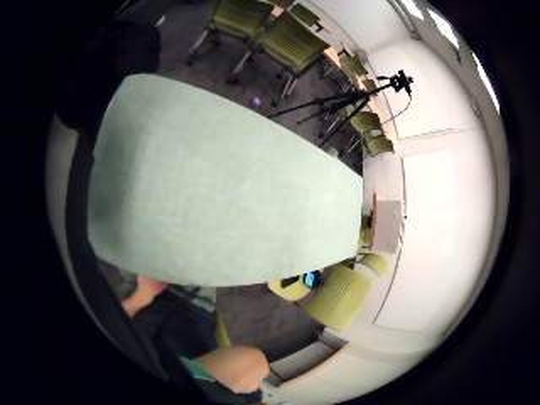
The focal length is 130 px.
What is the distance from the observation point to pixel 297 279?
2.686ft

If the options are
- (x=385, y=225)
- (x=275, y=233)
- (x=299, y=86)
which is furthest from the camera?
(x=299, y=86)

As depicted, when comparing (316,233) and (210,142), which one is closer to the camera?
(210,142)

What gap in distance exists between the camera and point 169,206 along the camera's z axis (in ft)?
0.674

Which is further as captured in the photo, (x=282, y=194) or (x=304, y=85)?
(x=304, y=85)

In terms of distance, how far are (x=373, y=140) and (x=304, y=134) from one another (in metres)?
1.244

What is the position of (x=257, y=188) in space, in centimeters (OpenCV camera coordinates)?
(-4.2, -1.6, 31.4)

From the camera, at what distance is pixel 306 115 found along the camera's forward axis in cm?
145.8

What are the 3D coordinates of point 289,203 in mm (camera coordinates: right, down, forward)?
(44, 25, 369)

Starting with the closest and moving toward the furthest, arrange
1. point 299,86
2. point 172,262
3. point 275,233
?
point 172,262 < point 275,233 < point 299,86

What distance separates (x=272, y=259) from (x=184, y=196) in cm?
26.9

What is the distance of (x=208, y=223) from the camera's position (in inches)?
9.74

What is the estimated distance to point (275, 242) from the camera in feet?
1.109

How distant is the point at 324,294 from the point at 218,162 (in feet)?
3.592

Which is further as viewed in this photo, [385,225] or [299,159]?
[385,225]

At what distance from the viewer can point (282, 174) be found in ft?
1.173

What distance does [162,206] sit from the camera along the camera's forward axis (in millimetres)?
197

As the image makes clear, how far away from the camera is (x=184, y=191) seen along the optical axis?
0.222 meters

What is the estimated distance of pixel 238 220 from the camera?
28.5 centimetres

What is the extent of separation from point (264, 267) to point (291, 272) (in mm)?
109

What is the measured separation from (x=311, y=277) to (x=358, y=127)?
1.789m

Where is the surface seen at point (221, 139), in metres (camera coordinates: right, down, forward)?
(-0.119, -0.127, 0.264)

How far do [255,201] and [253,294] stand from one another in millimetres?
1299
